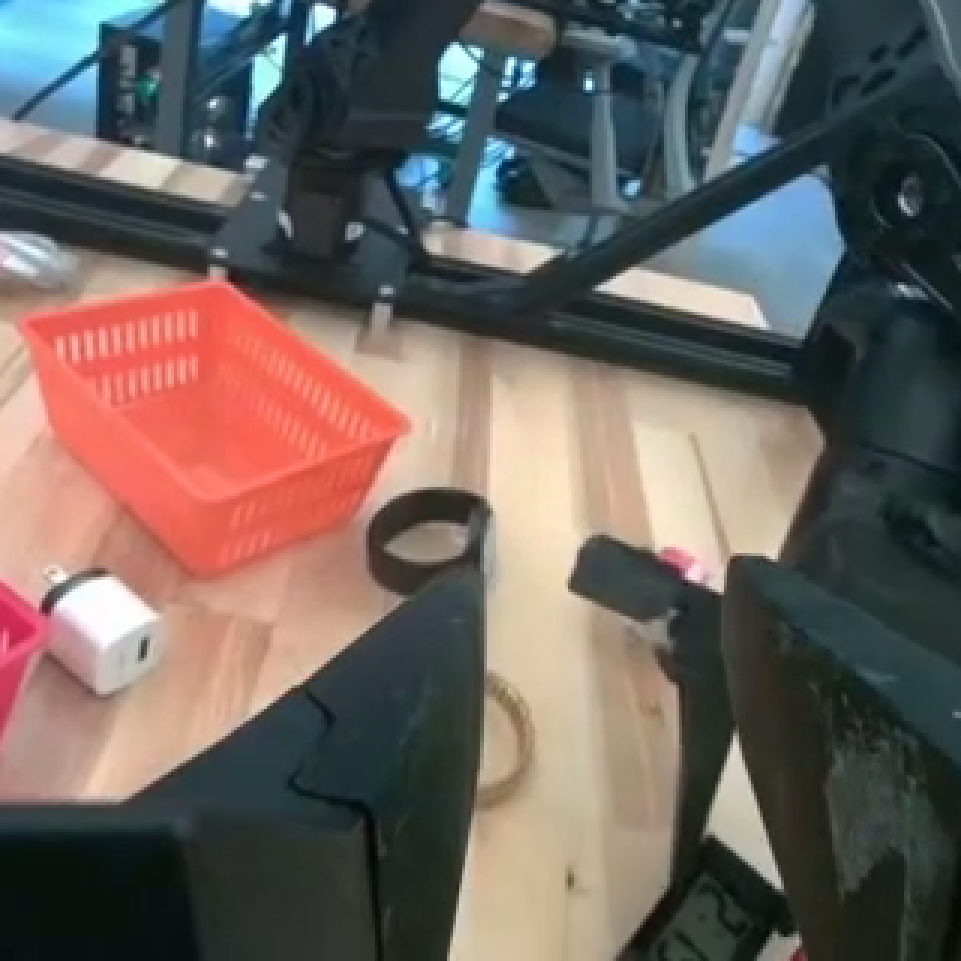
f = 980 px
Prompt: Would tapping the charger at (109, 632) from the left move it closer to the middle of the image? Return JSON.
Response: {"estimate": "yes"}

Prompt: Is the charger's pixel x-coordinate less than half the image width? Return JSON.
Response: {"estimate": "yes"}

